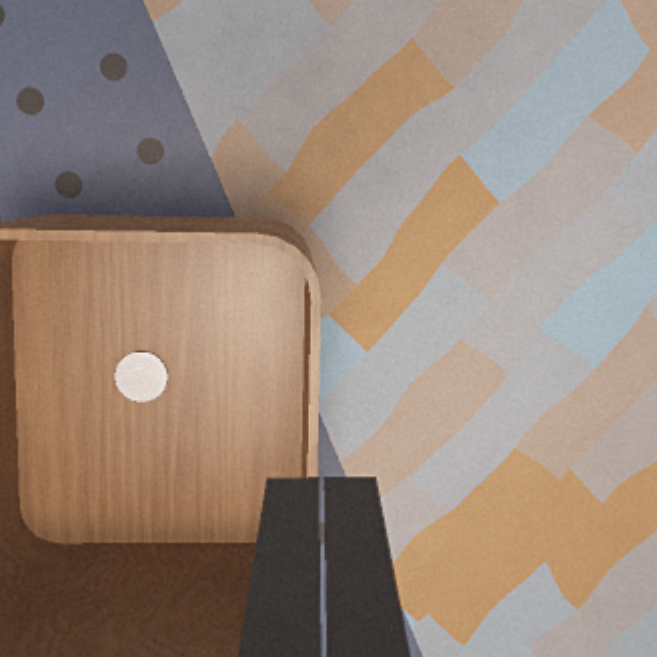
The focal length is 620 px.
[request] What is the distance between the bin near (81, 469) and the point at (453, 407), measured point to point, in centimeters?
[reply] approximately 18.2 cm
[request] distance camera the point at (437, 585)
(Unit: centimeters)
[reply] approximately 33.8 cm
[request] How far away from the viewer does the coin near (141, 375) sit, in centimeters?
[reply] approximately 29.6 cm
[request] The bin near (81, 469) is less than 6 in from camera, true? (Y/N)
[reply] N
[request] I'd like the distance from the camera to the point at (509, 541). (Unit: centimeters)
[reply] approximately 33.5 cm
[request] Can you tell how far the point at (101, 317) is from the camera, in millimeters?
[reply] approximately 290 mm
